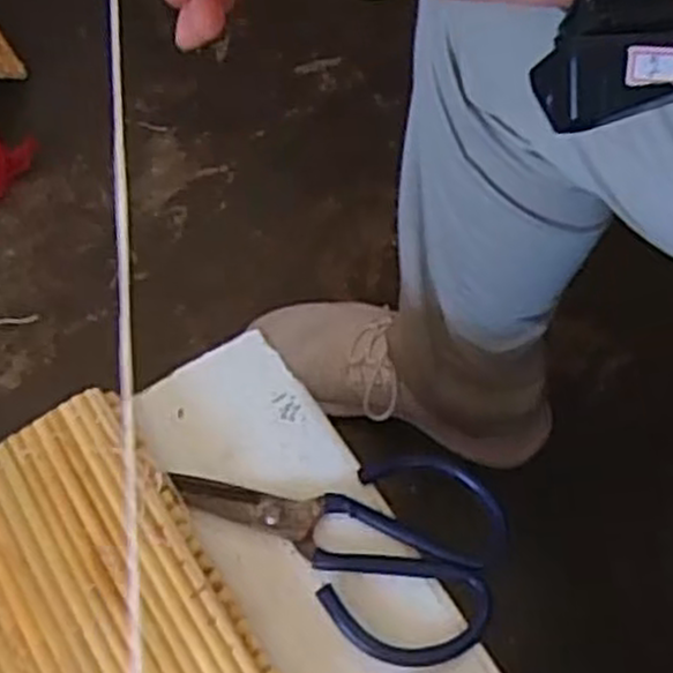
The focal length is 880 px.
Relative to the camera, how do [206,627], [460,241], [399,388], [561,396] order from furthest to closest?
1. [561,396]
2. [399,388]
3. [460,241]
4. [206,627]

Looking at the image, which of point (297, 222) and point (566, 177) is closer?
point (566, 177)

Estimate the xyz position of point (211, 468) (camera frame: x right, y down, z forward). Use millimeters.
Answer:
(-70, 74, 509)

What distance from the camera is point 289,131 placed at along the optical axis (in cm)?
90.8

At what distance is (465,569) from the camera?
0.470m

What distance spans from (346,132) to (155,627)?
1.947 feet

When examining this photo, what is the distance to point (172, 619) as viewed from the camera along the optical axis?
45.1 cm

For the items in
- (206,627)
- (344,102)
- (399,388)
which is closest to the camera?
(206,627)

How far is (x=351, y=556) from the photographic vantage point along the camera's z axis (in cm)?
48.0

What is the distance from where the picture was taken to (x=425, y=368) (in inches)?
25.42

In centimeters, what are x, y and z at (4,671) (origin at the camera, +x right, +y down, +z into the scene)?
(-16.2, 16.3, 44.8)

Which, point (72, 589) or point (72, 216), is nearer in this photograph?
point (72, 589)

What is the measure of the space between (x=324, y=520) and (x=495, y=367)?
215 millimetres

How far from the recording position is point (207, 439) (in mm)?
516

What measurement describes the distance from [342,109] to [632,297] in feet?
1.173

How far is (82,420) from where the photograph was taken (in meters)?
0.494

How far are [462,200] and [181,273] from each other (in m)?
0.427

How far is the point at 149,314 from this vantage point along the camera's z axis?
82.5cm

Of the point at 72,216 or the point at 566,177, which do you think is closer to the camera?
the point at 566,177

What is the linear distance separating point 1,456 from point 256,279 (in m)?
0.401

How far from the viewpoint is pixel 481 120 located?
0.433m

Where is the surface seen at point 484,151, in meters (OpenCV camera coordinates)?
(0.076, -0.096, 0.450)

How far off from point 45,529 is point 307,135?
548mm
